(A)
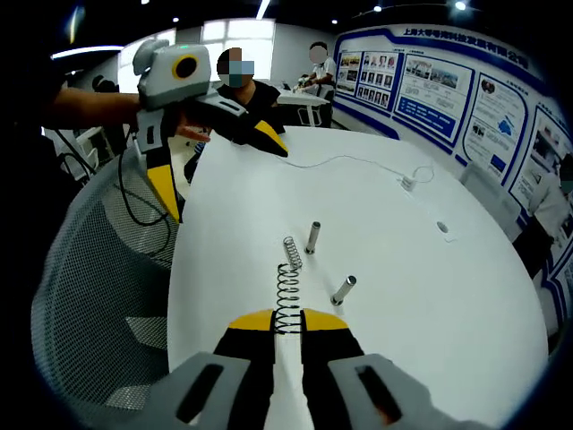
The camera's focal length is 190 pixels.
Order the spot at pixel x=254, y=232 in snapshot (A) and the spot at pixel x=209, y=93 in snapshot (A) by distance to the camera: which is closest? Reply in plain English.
The spot at pixel x=209, y=93 in snapshot (A).
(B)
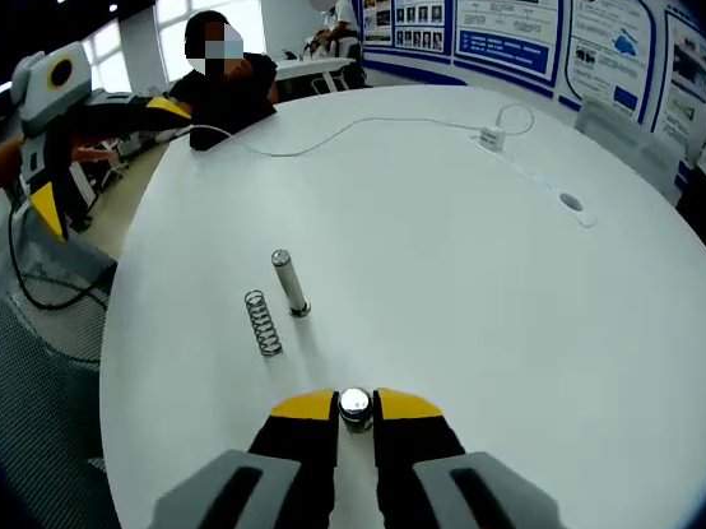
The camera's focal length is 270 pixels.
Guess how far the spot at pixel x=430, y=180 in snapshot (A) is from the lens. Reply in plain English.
58.0 centimeters.
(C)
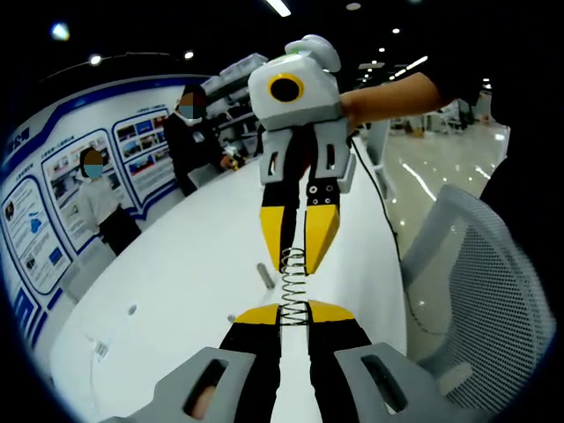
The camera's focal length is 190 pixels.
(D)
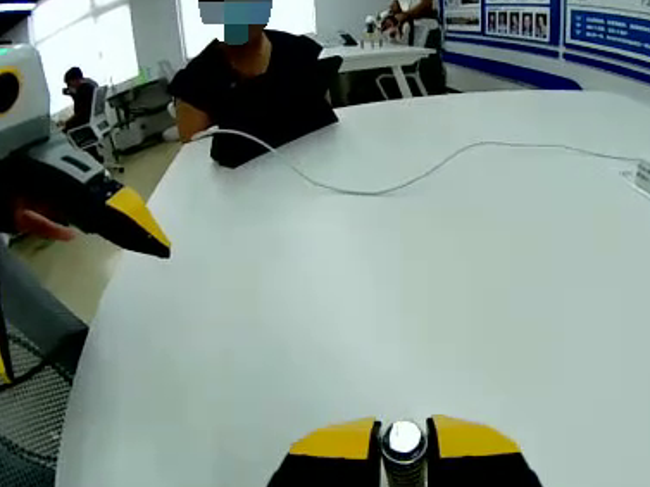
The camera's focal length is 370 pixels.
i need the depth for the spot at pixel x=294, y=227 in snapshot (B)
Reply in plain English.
I'd say 26.2 centimeters.
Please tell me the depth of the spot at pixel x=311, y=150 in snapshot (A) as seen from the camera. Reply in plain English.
That's 59.2 centimeters.
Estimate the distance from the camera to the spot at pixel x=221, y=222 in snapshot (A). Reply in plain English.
Estimated at 31.7 centimeters.
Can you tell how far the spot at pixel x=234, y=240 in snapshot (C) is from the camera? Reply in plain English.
About 50.8 centimeters from the camera.
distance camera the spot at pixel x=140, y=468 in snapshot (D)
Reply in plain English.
Close to 15.4 centimeters.
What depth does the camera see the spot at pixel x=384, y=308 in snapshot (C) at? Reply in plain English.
Maybe 22.3 centimeters.
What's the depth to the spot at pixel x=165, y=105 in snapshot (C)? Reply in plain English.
It's about 190.7 centimeters away.
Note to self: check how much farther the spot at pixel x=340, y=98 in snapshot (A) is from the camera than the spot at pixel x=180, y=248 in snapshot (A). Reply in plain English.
Estimated 329.2 centimeters.
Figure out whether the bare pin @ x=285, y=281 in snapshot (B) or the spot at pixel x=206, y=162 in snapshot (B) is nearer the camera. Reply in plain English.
Pretty sure it's the bare pin @ x=285, y=281 in snapshot (B).
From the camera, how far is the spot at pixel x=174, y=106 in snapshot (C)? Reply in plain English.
That's 207.0 centimeters.
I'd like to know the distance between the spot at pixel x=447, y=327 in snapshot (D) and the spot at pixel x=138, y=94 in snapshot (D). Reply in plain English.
Around 482.4 centimeters.
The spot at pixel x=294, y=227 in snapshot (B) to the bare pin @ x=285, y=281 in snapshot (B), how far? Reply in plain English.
Roughly 11.0 centimeters.
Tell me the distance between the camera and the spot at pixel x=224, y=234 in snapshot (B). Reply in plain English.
I'd say 26.4 centimeters.
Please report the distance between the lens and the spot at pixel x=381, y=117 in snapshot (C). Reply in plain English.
20.7 centimeters, roughly.
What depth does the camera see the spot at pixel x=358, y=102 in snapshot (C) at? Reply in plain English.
Close to 19.5 centimeters.
